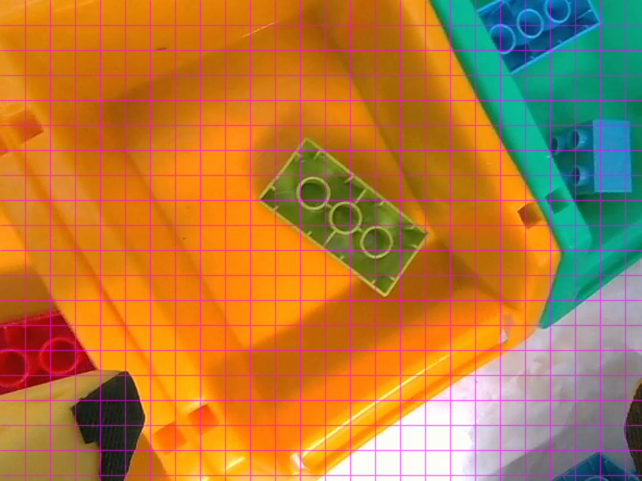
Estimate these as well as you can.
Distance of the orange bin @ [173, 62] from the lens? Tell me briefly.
Depth: 19.6 centimetres.
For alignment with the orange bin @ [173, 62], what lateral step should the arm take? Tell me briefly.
Probably 8.3 centimetres left.
